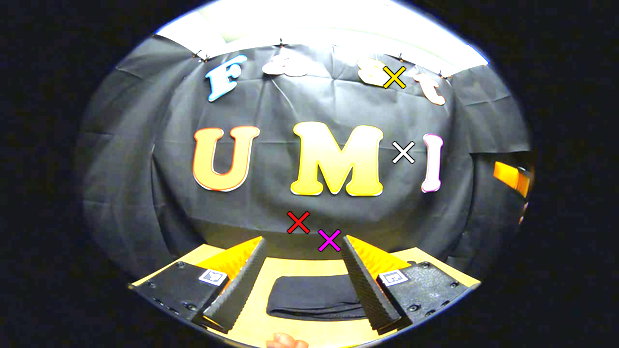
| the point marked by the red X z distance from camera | 544 mm |
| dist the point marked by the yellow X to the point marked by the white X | 513 mm |
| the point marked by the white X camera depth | 557 mm |
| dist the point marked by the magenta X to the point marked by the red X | 151 mm |
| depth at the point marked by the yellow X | 575 mm |
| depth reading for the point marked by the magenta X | 552 mm |
